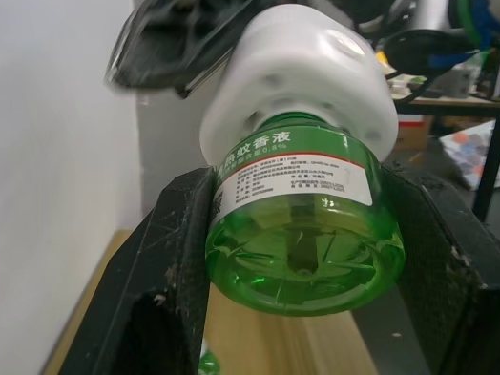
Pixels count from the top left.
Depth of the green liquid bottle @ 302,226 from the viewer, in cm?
6.7 cm
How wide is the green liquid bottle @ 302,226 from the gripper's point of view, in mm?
36 mm
